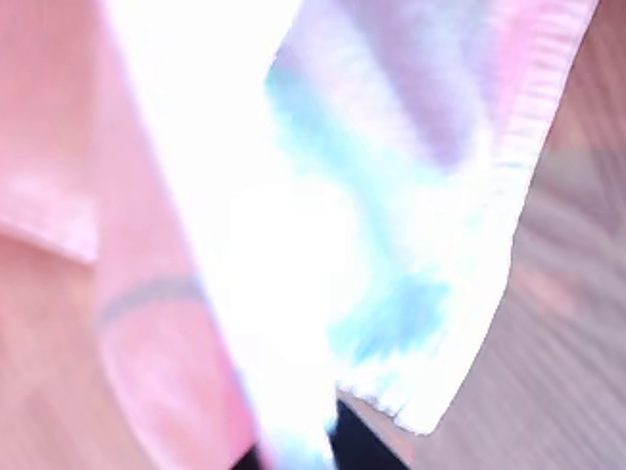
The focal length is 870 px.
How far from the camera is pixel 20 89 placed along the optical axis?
0.263 m

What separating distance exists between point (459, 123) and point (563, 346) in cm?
7.9

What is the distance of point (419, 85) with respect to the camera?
26.6cm

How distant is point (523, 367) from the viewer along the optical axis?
0.913ft

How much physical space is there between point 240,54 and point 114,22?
0.039 m

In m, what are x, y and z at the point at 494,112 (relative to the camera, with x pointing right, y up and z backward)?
(0.056, 0.038, -0.270)

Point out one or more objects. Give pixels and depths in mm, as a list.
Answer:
- tea towel (446, 70): 267 mm

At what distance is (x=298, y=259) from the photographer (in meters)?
0.267

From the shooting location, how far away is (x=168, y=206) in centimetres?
26.1

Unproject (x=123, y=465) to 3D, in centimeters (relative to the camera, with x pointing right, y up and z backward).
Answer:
(-6.0, -7.3, -27.4)

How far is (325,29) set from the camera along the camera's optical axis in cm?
26.3

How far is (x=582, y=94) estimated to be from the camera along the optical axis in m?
0.273

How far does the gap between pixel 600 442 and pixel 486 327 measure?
53mm

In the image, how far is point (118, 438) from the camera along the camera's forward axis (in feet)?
0.897

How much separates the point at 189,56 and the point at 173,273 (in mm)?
66
